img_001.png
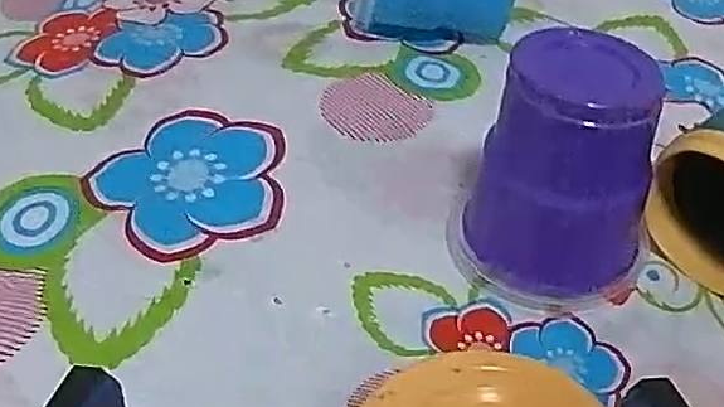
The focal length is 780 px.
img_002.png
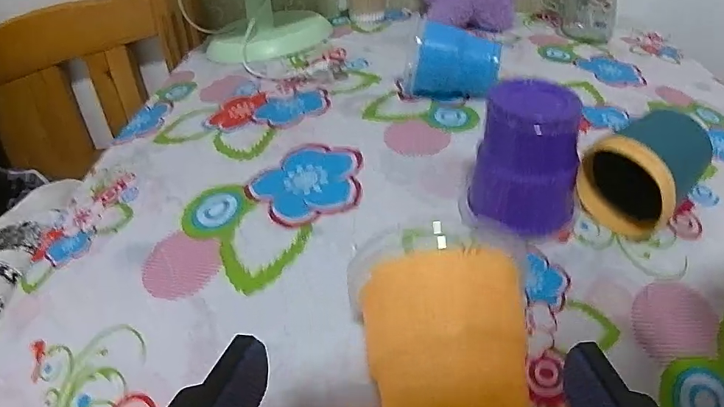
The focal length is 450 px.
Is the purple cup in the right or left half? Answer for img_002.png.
Right
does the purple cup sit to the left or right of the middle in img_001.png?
Right
